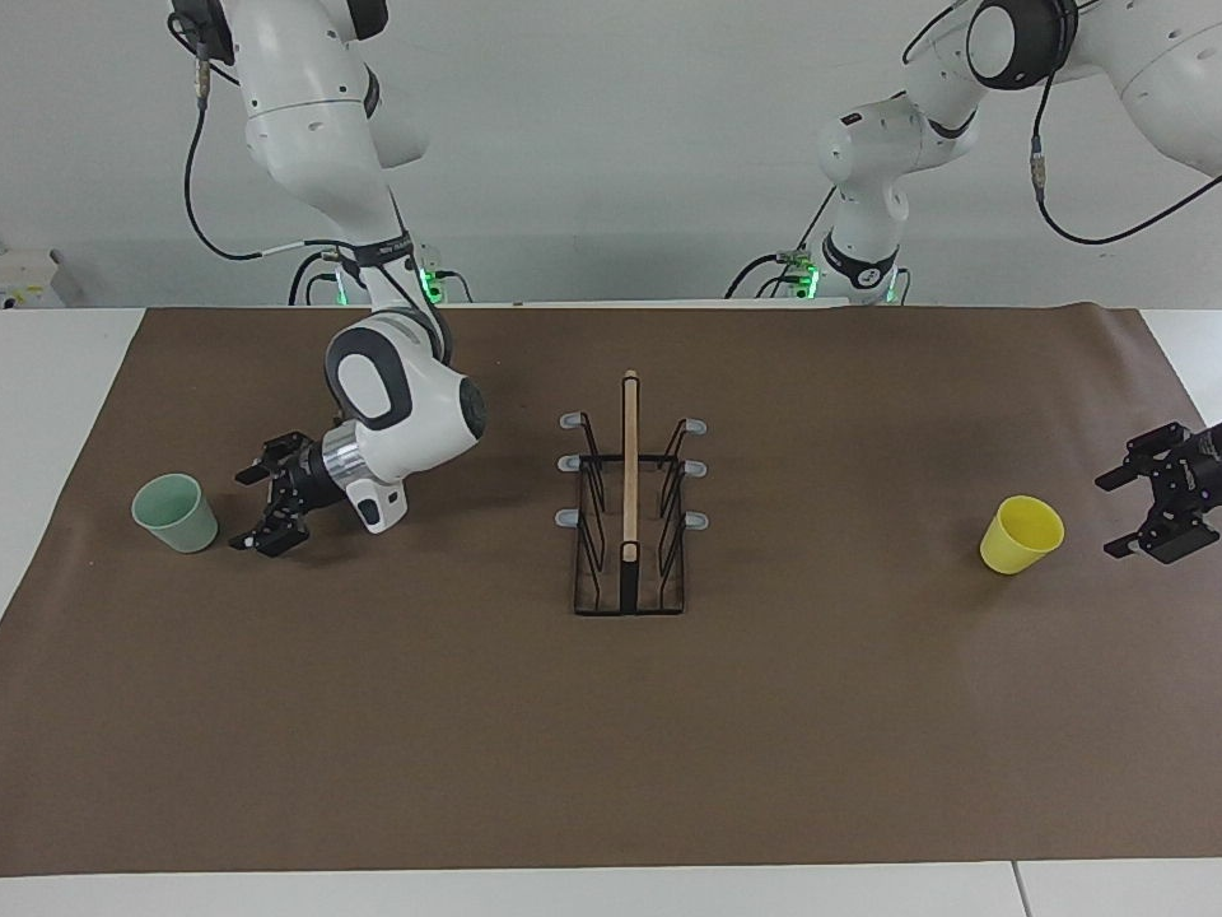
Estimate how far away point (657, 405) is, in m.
1.134
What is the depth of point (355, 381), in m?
0.814
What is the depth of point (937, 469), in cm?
107.1
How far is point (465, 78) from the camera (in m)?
1.562
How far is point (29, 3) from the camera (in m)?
1.420
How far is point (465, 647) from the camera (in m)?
0.916
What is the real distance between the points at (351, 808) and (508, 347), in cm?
66.5
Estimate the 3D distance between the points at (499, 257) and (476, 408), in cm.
118.0
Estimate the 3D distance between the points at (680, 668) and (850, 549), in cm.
27.5
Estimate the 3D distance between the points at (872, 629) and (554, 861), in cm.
44.6
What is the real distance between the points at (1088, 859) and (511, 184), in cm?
159.7
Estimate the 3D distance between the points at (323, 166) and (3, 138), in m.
1.376
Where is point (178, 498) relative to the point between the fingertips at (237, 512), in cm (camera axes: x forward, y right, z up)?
1.8, -8.1, 1.6
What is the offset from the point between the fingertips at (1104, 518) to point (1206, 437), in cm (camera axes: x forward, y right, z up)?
-10.7, 3.2, 8.7
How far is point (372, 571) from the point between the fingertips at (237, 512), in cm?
17.6
